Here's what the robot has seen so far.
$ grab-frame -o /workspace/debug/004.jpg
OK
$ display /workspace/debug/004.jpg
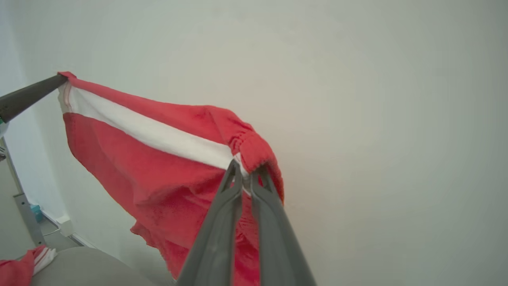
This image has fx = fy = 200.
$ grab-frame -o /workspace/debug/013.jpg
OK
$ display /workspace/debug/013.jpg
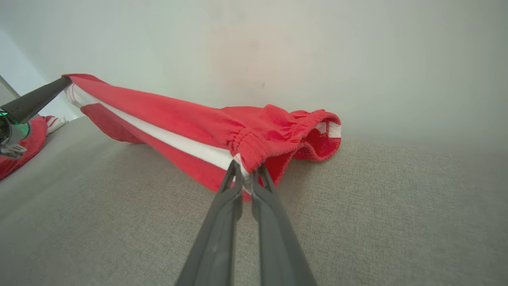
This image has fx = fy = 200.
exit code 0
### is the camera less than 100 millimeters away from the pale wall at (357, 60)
No.

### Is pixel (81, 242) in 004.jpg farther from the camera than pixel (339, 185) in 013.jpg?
Yes.

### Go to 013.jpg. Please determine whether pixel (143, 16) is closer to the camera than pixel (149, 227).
No.

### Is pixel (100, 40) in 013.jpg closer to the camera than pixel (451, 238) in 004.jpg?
No.

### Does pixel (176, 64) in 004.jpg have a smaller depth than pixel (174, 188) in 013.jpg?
No.

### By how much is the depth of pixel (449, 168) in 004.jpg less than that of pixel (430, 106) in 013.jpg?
68 millimeters.

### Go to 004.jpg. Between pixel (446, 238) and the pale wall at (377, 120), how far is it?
Approximately 174 millimeters.

